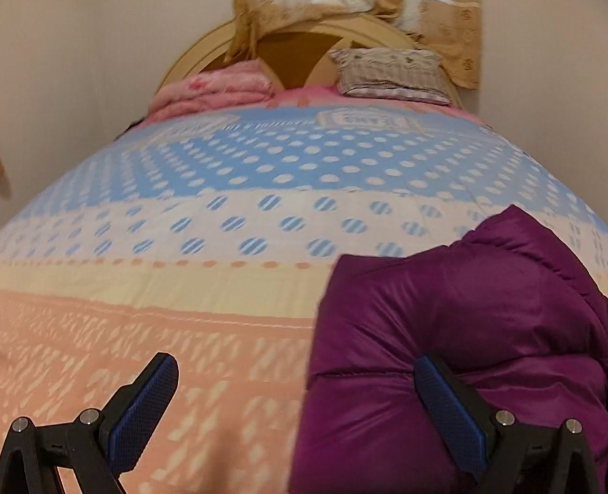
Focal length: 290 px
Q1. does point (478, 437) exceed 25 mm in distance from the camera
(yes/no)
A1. Yes.

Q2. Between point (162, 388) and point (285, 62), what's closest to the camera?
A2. Point (162, 388).

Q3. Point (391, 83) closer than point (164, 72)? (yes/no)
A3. Yes.

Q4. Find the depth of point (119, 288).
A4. Approx. 268 mm.

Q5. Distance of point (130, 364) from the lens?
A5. Approx. 195 mm.

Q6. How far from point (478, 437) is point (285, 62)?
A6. Approx. 1738 mm.

